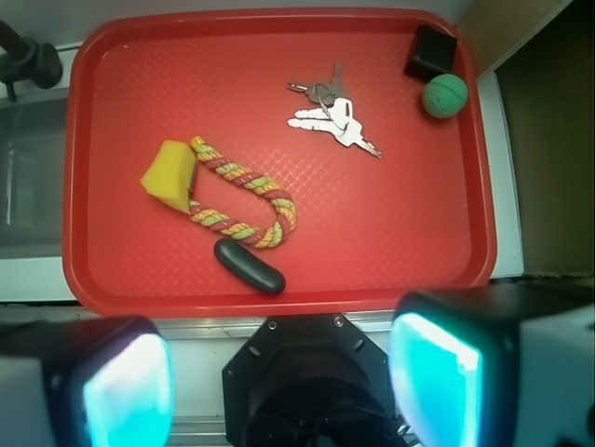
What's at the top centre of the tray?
a bunch of keys
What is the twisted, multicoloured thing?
a piece of rope
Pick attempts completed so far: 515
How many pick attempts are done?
515 pick attempts have been completed so far.
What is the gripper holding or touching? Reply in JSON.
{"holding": null, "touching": null}
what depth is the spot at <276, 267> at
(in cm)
28.8
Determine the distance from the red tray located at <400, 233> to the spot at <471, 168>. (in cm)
9.5
